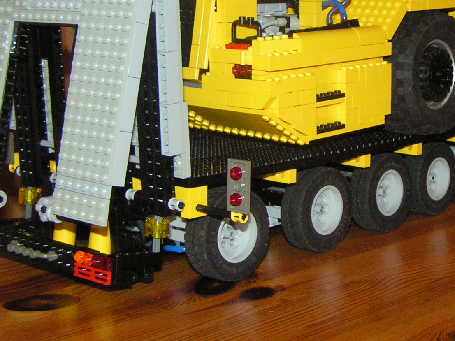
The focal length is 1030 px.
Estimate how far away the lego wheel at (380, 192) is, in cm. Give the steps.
Edges: (381, 153), (381, 232)
Physical size ≈ 6.3 cm
Size in pixels = 232 - 153 = 79 px
Depth = focal length × physical size / size in pixels = 1030 × 6.3 / 79 = 82.1 cm
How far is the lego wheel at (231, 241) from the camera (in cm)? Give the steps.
Edges: (225, 186), (225, 281)
Physical size ≈ 6.3 cm
Size in pixels = 281 - 186 = 95 px
Depth = focal length × physical size / size in pixels = 1030 × 6.3 / 95 = 68.3 cm
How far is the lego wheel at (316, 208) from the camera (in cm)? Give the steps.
Edges: (317, 167), (317, 251)
Physical size ≈ 6.3 cm
Size in pixels = 251 - 167 = 84 px
Depth = focal length × physical size / size in pixels = 1030 × 6.3 / 84 = 77.2 cm
